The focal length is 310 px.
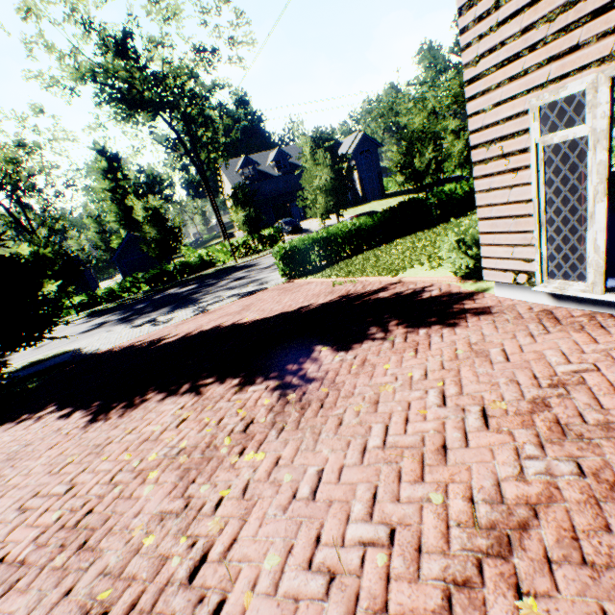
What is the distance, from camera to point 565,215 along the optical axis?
152 inches

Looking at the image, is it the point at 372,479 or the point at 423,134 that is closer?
the point at 372,479

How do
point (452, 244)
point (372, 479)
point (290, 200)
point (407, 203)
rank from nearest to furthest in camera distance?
point (372, 479), point (452, 244), point (407, 203), point (290, 200)

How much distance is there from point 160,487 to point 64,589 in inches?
35.7

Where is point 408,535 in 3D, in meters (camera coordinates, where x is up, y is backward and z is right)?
(-1.48, -1.99, 0.66)

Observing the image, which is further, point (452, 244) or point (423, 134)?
point (423, 134)

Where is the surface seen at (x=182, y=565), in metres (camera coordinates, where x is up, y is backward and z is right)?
(-1.90, -2.26, -0.92)

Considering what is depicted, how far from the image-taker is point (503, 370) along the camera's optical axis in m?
3.23

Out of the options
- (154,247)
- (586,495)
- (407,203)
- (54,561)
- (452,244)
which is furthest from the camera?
(154,247)

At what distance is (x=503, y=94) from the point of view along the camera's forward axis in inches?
145

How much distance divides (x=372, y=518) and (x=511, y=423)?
1.41m

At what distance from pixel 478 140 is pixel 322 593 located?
16.7 ft

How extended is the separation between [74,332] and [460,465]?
22.6 metres

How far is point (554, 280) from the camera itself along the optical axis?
4.00 meters

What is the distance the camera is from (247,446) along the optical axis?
3.31m

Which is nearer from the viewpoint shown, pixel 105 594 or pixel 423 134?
pixel 105 594

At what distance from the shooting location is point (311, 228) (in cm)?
3641

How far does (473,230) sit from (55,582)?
6.87 metres

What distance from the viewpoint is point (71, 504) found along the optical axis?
3.27 meters

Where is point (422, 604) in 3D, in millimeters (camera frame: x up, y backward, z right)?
(-1593, -1647, 615)

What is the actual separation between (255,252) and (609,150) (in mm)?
28962

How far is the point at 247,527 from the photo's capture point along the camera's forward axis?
2398 millimetres

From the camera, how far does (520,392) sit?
2865 mm
